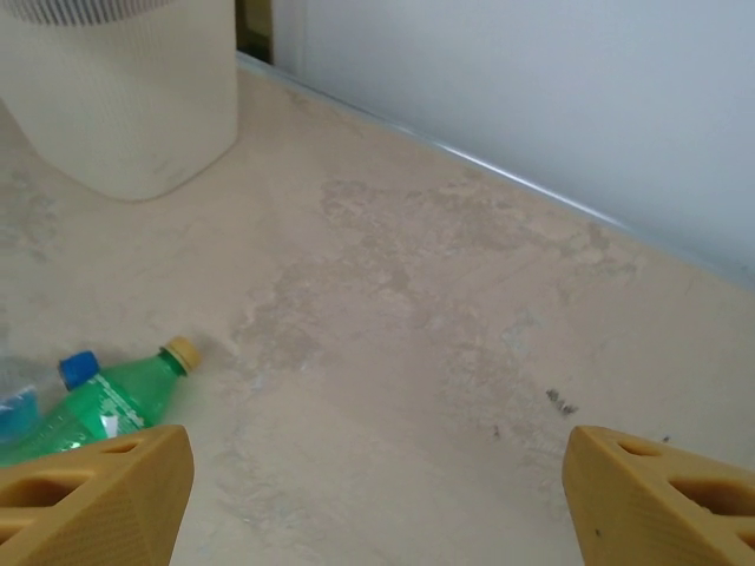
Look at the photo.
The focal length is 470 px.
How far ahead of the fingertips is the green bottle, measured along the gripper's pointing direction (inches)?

7.3 inches.

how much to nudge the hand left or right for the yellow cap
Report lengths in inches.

6.4 inches left.

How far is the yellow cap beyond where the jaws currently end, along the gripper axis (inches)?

9.4 inches.

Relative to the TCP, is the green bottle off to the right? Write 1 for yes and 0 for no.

0

